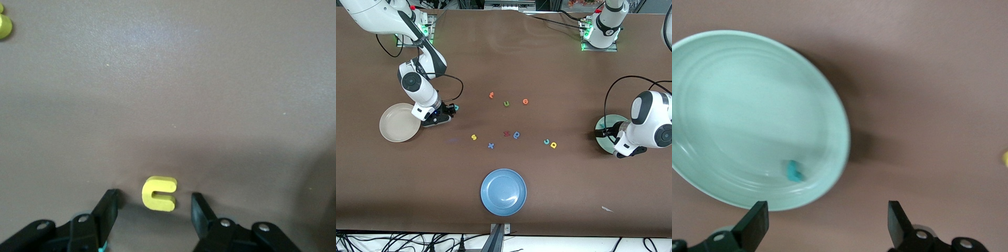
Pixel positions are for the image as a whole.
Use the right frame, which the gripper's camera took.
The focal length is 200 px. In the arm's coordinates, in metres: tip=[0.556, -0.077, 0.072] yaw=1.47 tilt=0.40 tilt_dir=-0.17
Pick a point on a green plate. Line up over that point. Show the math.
Green plate: at (735, 105)
Where the gripper would land: (833, 159)
Error right in the image ≈ -0.099 m
Error up in the image ≈ 0.057 m
Image right, in the arm's axes = (cos(yaw), sin(yaw)) = (cos(1.47), sin(1.47)) = (0.101, 0.995)
Image up, in the arm's axes = (-sin(yaw), cos(yaw)) = (-0.995, 0.101)
Move = error right · image right + error up · image up = -0.099 · (0.101, 0.995) + 0.057 · (-0.995, 0.101) = (-0.067, -0.093) m
Goal = tip + move = (0.556, -0.077) + (-0.067, -0.093) = (0.489, -0.170) m
Length of the move = √((-0.067)² + (-0.093)²) = 0.115 m
Lined up before the move (within 0.02 m)? 0.115 ≥ 0.02, so no
